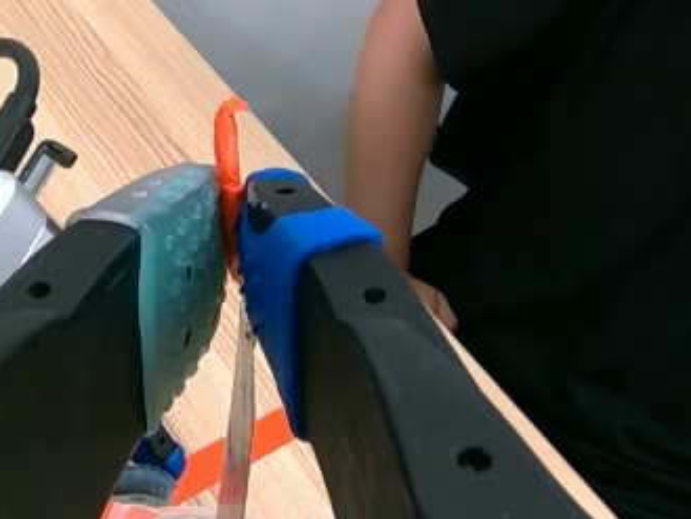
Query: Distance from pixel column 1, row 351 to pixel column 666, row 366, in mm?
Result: 652
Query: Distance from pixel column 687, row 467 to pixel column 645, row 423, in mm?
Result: 54
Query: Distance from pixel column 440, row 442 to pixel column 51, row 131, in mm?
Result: 533
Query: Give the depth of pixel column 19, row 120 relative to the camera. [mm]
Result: 213
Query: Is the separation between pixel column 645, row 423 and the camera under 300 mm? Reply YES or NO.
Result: NO
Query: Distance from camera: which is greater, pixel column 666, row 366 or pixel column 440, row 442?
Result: pixel column 666, row 366
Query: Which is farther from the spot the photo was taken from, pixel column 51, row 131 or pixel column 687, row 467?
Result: pixel column 687, row 467
